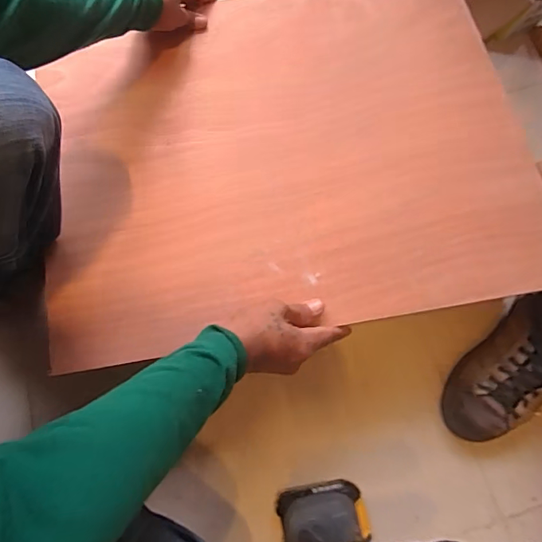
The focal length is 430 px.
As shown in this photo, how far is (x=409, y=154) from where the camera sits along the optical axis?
0.589 m

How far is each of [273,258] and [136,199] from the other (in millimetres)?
191

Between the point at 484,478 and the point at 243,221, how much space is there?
1.590ft

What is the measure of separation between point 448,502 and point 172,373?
0.467 meters

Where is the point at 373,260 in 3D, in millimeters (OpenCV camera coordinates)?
(121, -19, 565)

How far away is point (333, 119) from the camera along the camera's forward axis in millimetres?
583

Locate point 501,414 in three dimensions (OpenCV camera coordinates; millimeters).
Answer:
(296, 180, 662)

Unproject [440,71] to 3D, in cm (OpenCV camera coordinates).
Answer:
(23.1, -28.3, 61.5)

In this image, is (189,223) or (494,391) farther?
(494,391)

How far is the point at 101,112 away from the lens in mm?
547

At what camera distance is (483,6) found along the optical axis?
0.775 meters

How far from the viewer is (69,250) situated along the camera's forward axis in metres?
0.516

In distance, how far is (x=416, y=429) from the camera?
0.690 m

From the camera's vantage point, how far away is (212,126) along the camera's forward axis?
1.855ft

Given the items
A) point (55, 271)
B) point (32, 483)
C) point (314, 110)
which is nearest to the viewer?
point (32, 483)

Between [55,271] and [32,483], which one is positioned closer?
[32,483]

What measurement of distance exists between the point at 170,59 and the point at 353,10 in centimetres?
28.1

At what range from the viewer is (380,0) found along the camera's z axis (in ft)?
2.059

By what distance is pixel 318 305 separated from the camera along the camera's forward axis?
0.533 meters

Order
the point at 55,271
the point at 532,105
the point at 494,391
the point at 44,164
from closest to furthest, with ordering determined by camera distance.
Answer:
the point at 44,164 → the point at 55,271 → the point at 494,391 → the point at 532,105

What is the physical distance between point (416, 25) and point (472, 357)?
47.7 cm

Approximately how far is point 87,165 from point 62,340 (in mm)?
224

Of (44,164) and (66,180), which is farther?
(66,180)
